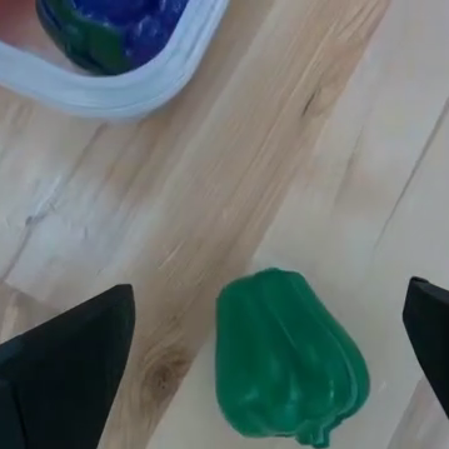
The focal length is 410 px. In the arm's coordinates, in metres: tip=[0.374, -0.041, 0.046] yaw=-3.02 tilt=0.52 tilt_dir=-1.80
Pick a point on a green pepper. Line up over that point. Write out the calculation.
Green pepper: at (288, 360)
Going straight down, the gripper lands at: (246, 297)
Error right in the image ≈ 0.010 m
Error up in the image ≈ -0.018 m
Image right, in the arm's axes = (cos(yaw), sin(yaw)) = (cos(-3.02), sin(-3.02)) = (-0.993, -0.121)
Image up, in the arm's axes = (-sin(yaw), cos(yaw)) = (0.121, -0.993)
Move = error right × image right + error up × image up = 0.010 × (-0.993, -0.121) + (-0.018) × (0.121, -0.993) = (-0.012, 0.017) m
Goal = tip + move = (0.374, -0.041) + (-0.012, 0.017) = (0.362, -0.024) m
Length of the move = √((-0.012)² + 0.017²) = 0.021 m
Lined up to begin with (within 0.02 m)? 0.021 ≥ 0.02, so no
